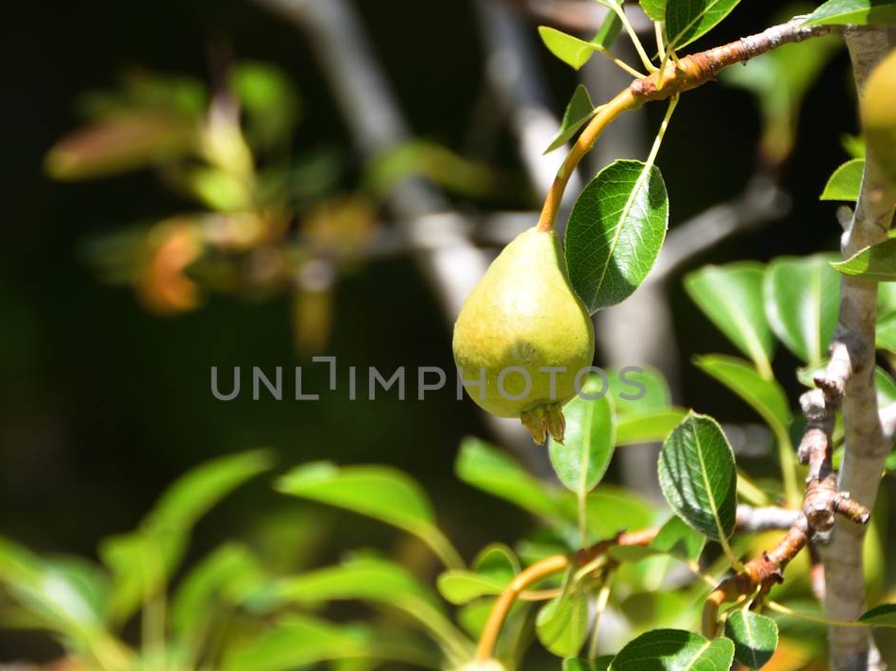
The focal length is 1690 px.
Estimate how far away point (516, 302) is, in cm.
40.5
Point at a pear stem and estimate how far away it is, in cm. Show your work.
Pixel: (548, 572)
Edges: (478, 638), (659, 527)
Size in the image = sqrt((659 - 478)^2 + (638 - 527)^2) = 212 px
True size ≈ 6.1 cm
Distance from the camera = focal length * true size / size in the image = 1690 * 6.1 / 212 = 48.6 cm
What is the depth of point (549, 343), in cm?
40.0
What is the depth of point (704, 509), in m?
0.455
